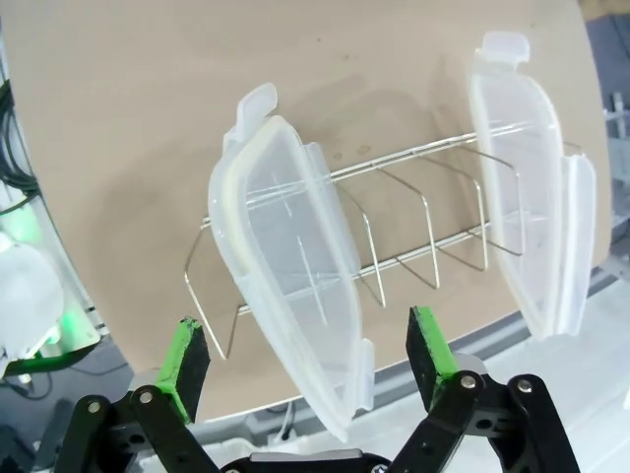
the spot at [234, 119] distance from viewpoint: 10.5 inches.
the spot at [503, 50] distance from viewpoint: 6.5 inches.
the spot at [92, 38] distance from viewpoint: 8.9 inches.
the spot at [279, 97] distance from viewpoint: 10.5 inches.
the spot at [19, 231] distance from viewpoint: 15.0 inches.
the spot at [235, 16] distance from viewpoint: 9.5 inches.
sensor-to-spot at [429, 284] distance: 13.1 inches.
